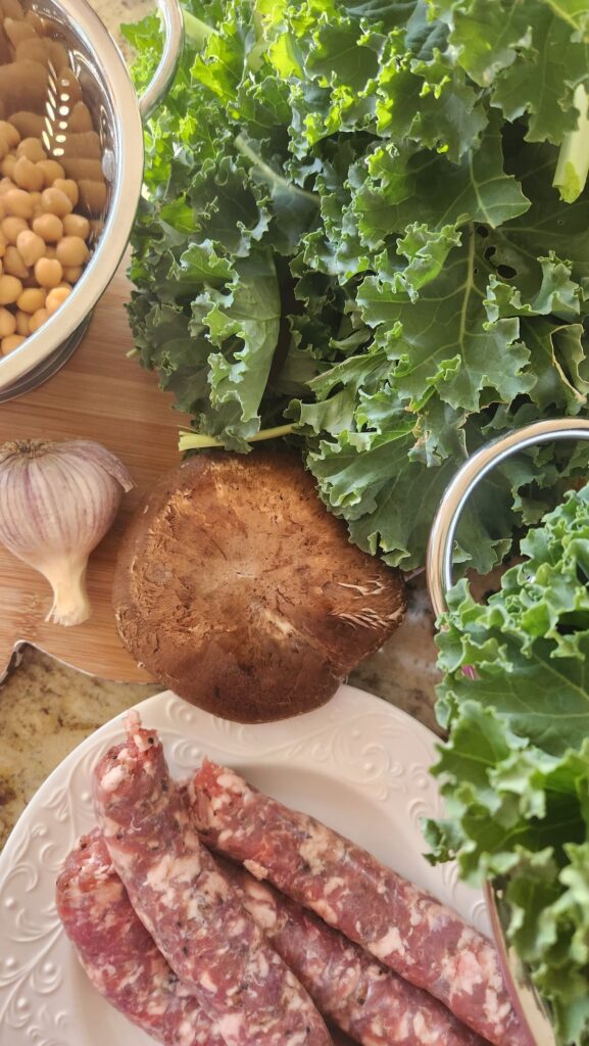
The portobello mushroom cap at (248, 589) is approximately 10.2 cm in width.
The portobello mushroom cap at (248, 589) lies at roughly 48.8 cm from the camera.
